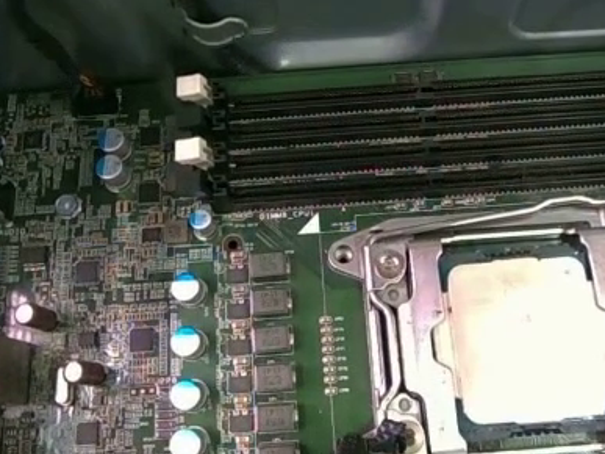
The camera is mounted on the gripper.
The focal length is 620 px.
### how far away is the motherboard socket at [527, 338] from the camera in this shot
It's about 166 millimetres away.

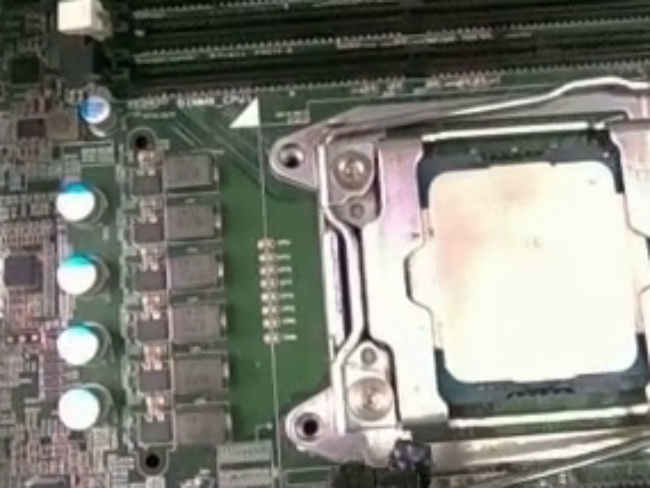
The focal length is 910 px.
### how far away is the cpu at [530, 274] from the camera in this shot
It's about 186 millimetres away.

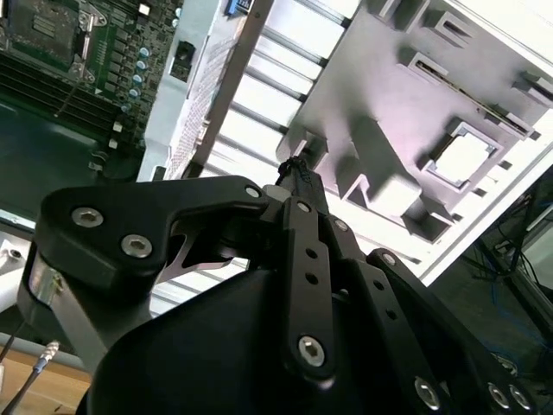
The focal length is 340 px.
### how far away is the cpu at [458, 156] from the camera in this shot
It's about 355 millimetres away.

